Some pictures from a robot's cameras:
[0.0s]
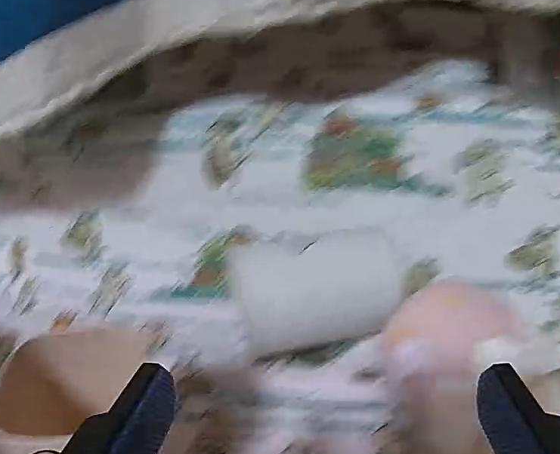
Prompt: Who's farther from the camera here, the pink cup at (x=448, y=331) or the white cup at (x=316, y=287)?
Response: the white cup

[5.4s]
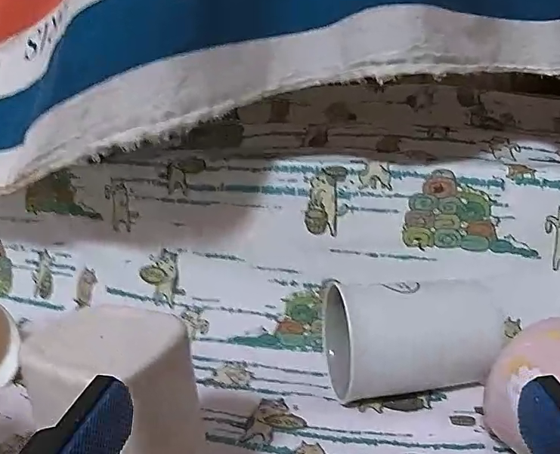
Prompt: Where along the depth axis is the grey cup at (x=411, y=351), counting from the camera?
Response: 26.7 cm

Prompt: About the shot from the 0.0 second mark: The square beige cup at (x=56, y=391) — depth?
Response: 19.2 cm

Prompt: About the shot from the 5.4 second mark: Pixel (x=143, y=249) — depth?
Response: 42.4 cm

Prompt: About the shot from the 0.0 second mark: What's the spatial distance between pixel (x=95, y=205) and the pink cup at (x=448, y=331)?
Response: 32.1 cm

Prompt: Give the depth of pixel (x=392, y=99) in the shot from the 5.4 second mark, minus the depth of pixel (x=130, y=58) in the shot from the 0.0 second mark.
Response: 19.1 cm

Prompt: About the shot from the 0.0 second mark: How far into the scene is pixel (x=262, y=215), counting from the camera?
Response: 37.0 cm

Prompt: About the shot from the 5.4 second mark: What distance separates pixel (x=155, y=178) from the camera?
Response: 41.1 cm

